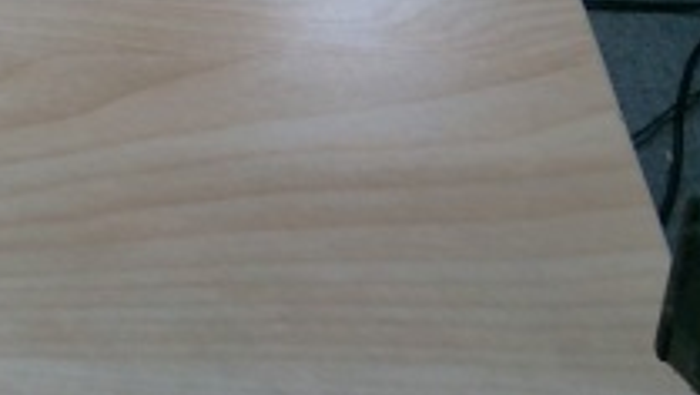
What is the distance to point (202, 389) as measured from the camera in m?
0.13

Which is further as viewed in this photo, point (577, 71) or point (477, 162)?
point (577, 71)

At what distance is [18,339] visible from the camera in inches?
5.31

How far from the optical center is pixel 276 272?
0.15 m

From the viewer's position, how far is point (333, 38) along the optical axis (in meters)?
0.19

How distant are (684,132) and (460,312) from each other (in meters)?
1.03

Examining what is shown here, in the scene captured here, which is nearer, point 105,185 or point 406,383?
point 406,383

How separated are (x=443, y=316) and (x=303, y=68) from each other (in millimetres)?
75

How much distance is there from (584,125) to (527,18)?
39 mm

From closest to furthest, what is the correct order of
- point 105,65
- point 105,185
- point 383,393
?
point 383,393
point 105,185
point 105,65

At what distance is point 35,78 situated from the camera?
178 millimetres

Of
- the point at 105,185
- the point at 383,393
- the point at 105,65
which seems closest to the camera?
the point at 383,393

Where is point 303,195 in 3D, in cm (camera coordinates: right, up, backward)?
(-1.1, 0.0, -16.2)

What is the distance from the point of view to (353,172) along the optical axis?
0.17 metres

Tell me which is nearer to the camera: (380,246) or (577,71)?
(380,246)

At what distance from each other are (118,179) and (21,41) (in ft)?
0.19

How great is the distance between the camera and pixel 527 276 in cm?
15.4

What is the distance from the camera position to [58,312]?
0.14m

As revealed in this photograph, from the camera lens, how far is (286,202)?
0.525 feet

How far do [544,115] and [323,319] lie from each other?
77 millimetres

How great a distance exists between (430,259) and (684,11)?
1244 millimetres

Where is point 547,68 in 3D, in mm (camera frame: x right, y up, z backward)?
(49, 33, -192)

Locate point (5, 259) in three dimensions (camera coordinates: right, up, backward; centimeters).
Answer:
(-7.3, -1.3, -14.5)
